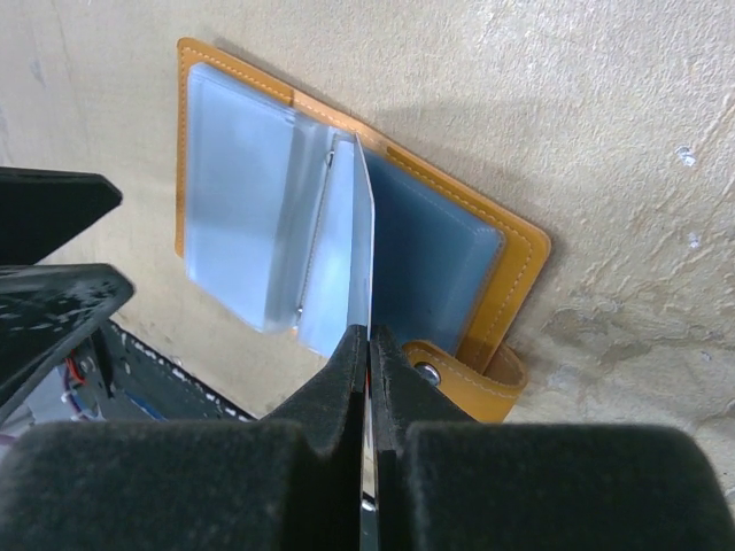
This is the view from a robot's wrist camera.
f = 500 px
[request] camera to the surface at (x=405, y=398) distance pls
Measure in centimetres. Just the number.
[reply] 8.9
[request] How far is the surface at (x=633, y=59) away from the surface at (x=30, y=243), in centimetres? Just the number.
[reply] 20.9
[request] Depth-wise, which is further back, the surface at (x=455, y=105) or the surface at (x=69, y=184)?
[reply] surface at (x=69, y=184)
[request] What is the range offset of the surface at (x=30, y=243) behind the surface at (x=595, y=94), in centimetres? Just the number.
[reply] 7.6
